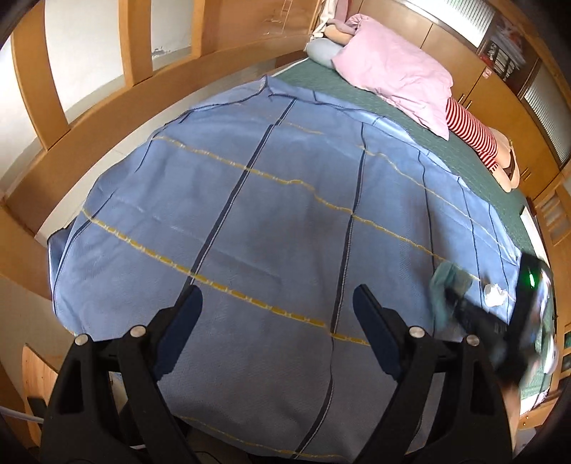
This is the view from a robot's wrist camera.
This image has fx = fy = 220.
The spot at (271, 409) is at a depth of 15 cm.
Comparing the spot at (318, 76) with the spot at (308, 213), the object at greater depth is the spot at (318, 76).
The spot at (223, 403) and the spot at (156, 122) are 39 cm apart.
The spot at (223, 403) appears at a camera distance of 15 cm.
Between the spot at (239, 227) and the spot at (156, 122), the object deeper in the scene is the spot at (156, 122).
